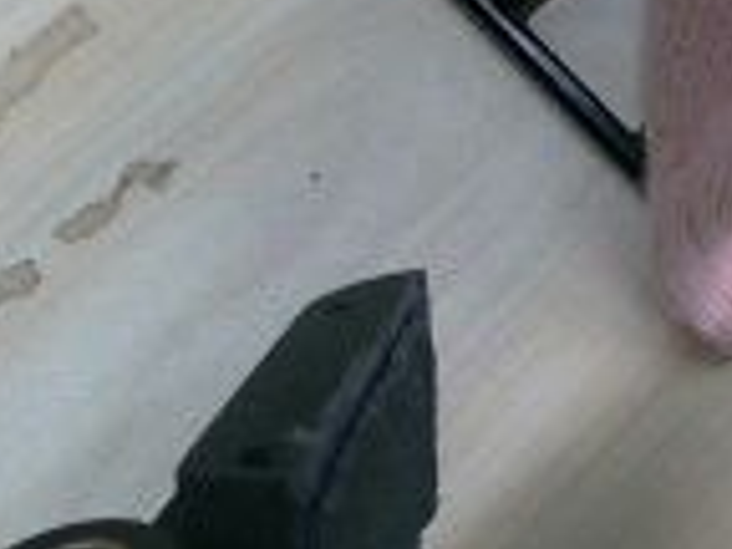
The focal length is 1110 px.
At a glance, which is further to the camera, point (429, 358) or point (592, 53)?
point (592, 53)

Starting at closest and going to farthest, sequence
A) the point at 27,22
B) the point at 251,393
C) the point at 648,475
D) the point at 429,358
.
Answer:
the point at 251,393 < the point at 429,358 < the point at 648,475 < the point at 27,22

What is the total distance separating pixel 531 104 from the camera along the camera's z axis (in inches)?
6.49

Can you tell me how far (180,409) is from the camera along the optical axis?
6.35 inches

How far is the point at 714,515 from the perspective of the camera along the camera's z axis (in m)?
0.146

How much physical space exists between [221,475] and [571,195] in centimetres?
9.9

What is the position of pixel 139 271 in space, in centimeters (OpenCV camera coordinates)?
(-3.0, 0.0, 16.7)

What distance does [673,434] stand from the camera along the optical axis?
0.150m

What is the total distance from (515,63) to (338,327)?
8.6 centimetres

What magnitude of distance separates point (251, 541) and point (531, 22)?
0.378 ft

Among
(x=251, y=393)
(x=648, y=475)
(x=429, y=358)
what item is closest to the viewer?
(x=251, y=393)

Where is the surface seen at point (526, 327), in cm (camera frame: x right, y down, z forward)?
(2.3, 0.8, 15.7)

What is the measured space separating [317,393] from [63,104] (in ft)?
0.354

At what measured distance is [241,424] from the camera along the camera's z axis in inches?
3.12

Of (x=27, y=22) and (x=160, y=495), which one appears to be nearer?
(x=160, y=495)

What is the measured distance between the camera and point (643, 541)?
0.482ft

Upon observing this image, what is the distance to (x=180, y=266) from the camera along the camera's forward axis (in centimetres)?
16.6

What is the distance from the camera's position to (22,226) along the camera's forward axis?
0.172 meters

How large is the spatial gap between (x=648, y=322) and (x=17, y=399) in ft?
0.285

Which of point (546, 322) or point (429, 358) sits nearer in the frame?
point (429, 358)

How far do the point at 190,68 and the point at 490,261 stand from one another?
0.053m

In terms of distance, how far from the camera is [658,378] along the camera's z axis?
15.2 centimetres

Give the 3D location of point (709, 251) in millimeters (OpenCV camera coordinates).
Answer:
(40, -3, 124)
